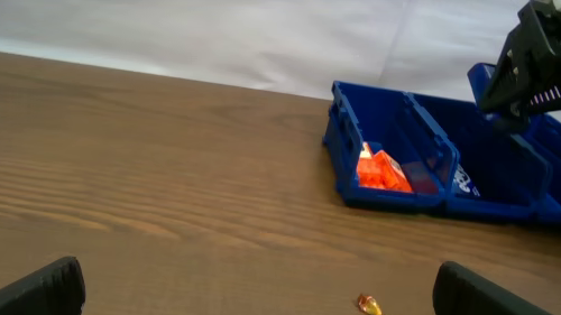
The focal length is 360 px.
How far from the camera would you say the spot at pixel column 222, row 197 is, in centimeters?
36.9 cm.
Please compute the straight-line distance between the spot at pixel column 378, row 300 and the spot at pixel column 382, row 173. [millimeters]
145 mm.
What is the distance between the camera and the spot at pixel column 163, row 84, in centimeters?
55.7 cm.
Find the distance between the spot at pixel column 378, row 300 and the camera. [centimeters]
30.2 cm.
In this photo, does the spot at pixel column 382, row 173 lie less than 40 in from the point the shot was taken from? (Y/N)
Y.
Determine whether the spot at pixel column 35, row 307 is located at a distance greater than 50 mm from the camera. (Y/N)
Y.
